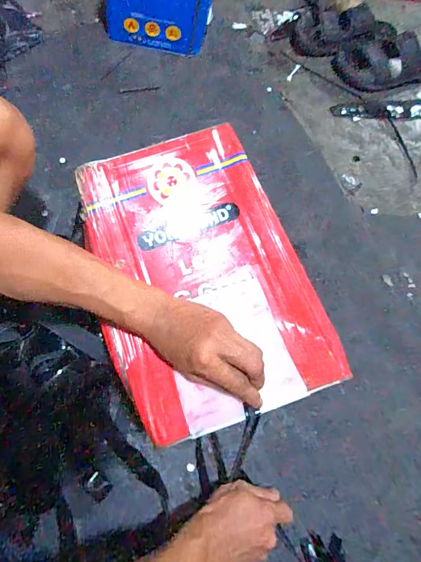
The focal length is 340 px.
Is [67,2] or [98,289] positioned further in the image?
[67,2]

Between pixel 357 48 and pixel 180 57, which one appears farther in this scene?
pixel 357 48

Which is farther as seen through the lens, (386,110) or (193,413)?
(386,110)

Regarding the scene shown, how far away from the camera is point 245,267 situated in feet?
1.496

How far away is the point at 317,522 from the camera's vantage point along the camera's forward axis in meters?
0.625

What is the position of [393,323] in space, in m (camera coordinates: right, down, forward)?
(0.316, 0.057, 0.714)

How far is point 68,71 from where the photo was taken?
74.3 centimetres

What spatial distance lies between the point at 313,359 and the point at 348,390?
0.269 m

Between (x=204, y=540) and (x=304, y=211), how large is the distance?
0.529 m

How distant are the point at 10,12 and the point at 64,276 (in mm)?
767

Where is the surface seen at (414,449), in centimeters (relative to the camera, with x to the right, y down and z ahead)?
(30.6, 24.2, 68.1)

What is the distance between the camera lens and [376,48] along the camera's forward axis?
79.6 centimetres

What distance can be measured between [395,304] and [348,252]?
0.119 m

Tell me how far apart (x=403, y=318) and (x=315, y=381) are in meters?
0.370

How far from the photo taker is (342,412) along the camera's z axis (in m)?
0.663

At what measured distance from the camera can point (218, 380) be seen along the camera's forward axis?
375 millimetres

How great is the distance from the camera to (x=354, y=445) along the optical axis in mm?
658

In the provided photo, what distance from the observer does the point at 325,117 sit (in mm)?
774

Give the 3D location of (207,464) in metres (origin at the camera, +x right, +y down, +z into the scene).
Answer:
(-0.017, 0.267, 0.619)

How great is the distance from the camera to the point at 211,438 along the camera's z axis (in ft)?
2.039

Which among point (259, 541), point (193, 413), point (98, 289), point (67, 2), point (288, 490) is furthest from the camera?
point (67, 2)

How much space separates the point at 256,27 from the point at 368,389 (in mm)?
830

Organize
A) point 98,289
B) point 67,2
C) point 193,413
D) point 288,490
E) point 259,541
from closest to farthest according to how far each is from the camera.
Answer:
1. point 98,289
2. point 193,413
3. point 259,541
4. point 288,490
5. point 67,2
